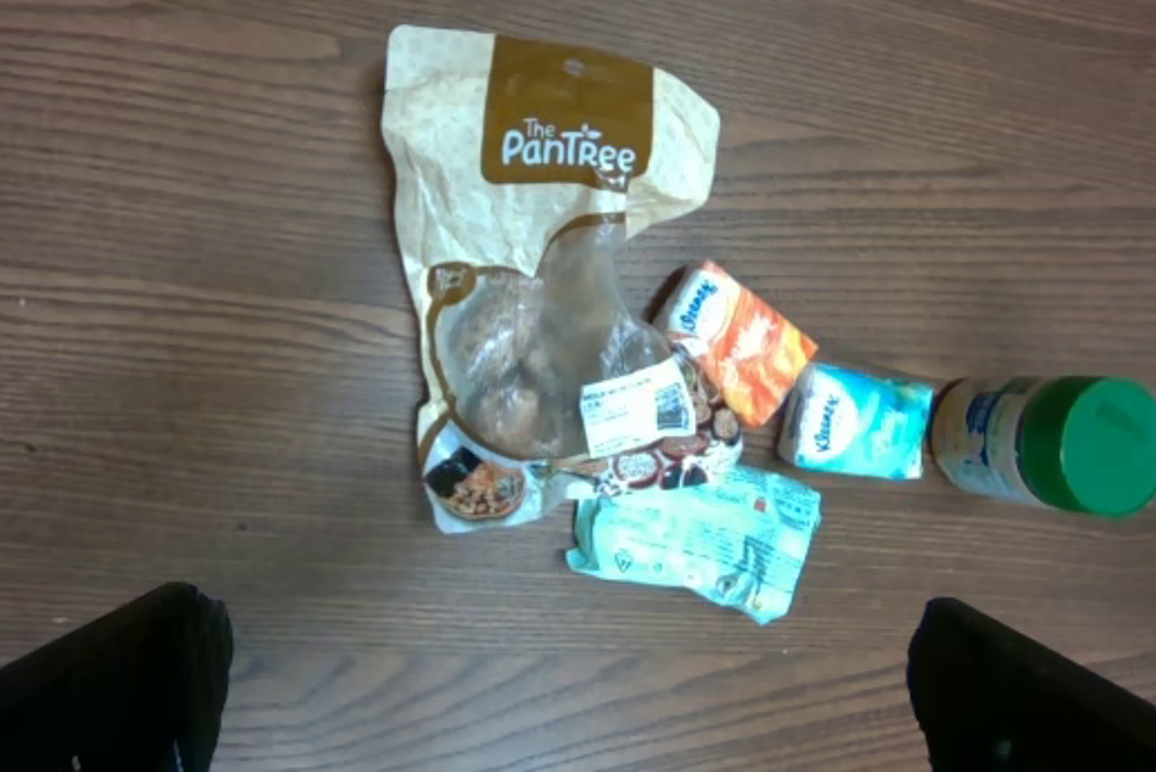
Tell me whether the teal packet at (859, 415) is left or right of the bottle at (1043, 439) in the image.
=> left
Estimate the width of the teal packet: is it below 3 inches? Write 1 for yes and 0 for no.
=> 1
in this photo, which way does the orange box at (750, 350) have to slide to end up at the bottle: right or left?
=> right
